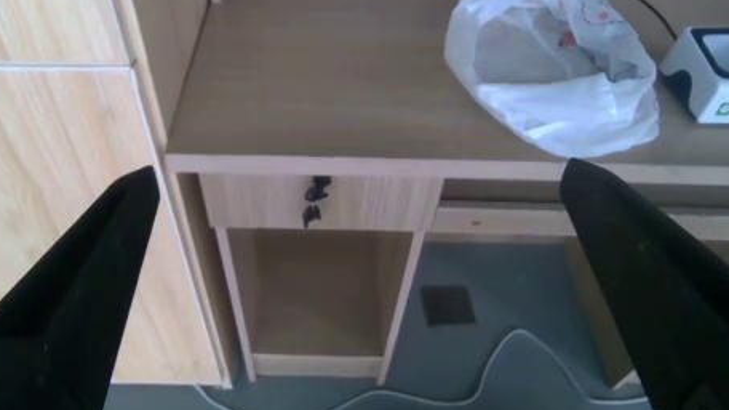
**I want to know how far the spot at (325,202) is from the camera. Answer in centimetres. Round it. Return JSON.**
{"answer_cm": 64}

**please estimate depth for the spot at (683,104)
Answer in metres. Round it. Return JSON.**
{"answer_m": 0.68}

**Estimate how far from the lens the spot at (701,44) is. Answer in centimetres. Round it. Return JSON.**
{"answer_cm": 67}

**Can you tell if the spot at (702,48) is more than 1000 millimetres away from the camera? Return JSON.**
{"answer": false}

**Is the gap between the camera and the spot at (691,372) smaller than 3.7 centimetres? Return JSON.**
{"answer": false}

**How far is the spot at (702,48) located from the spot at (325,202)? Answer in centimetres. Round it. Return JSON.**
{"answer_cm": 49}

